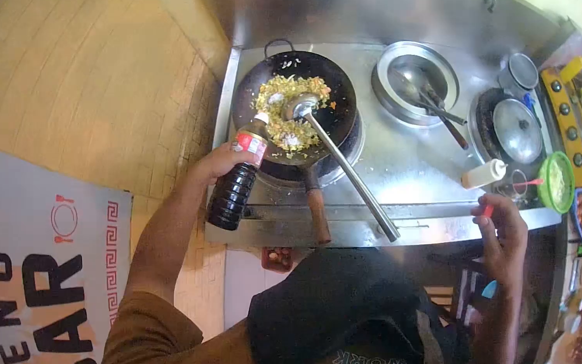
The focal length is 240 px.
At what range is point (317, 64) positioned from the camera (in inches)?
26.58

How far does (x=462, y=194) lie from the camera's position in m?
0.63

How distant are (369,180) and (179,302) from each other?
889mm

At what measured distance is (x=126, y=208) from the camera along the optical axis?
0.62 meters

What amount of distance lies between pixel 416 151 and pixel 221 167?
1.928 ft

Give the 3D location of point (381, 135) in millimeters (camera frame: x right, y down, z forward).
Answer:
(288, -147, 718)

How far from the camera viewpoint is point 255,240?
1358 millimetres

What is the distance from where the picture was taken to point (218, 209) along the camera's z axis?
0.48 m

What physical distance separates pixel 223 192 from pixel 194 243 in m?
0.66

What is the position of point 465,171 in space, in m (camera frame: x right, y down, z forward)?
(0.576, -0.034, 0.639)

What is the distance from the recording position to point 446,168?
25.86 inches

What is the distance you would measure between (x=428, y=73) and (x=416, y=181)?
38.7cm

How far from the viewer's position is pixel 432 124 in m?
0.69

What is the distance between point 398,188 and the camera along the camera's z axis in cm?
67.1

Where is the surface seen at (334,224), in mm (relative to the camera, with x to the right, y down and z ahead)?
(121, 118, 654)

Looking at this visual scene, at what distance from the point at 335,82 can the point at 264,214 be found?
46.3cm

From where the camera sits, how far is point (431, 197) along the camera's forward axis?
654 mm
